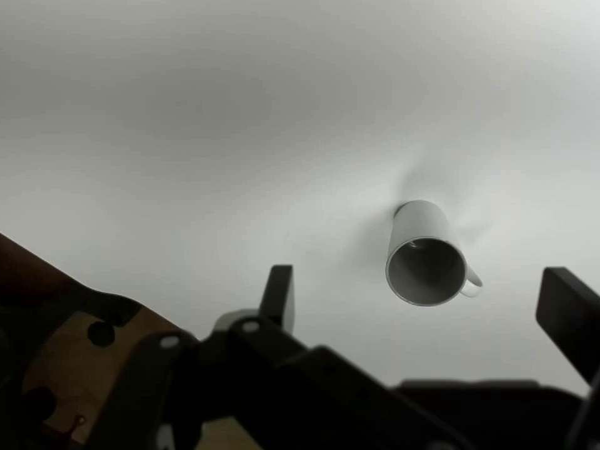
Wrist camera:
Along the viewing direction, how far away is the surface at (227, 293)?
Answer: It's about 676 mm away.
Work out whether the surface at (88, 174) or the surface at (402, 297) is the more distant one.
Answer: Probably the surface at (88, 174).
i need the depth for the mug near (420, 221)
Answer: Estimated at 493 mm.
